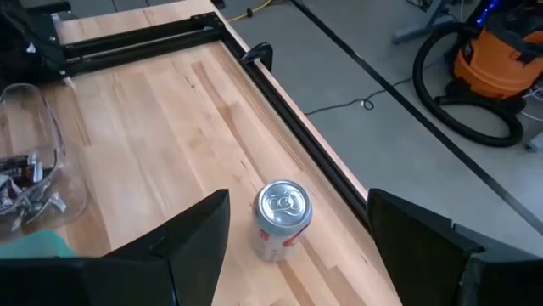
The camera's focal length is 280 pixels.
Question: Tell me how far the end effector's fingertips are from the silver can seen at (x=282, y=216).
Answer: ~6.9 inches

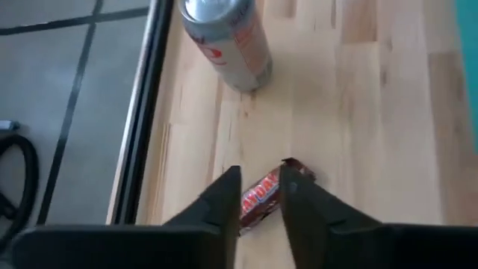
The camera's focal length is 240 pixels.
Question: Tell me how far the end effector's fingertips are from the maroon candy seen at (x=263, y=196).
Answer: ~5.4 inches

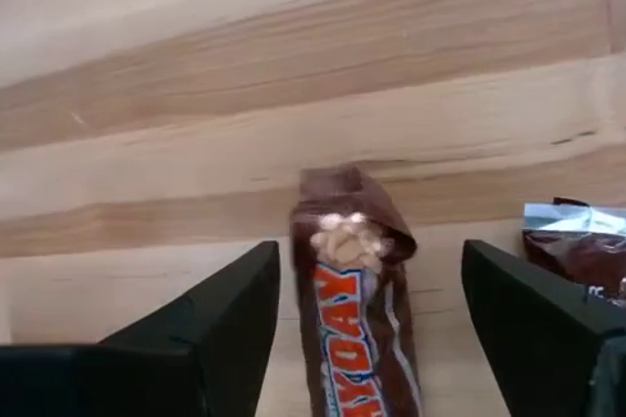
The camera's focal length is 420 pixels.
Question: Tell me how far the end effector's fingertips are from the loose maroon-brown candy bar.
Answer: ~0.6 inches

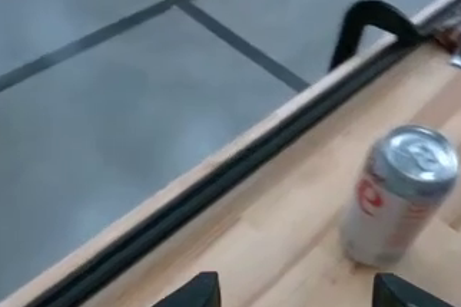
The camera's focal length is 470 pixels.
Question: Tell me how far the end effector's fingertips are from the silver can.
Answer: ~9.4 inches

